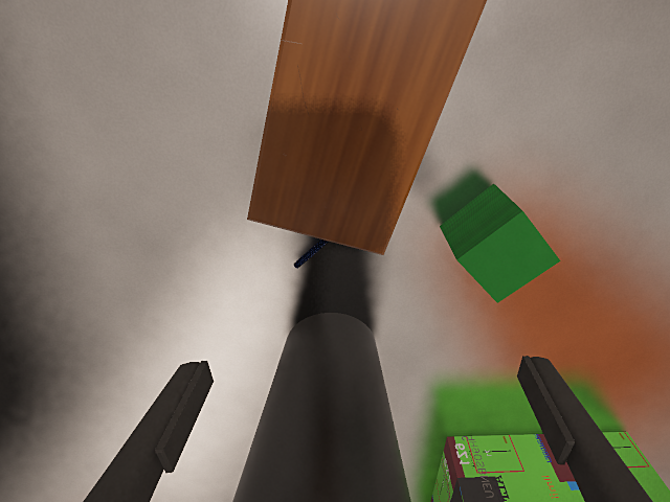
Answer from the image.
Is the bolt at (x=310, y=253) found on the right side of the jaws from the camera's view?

no

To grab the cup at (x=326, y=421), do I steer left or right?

left

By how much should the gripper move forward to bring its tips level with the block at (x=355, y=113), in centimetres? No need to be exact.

4 cm

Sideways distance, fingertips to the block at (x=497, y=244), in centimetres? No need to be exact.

right 5 cm

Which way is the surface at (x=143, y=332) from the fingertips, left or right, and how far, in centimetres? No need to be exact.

left 11 cm

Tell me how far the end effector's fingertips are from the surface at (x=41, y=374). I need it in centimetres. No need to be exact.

19 cm

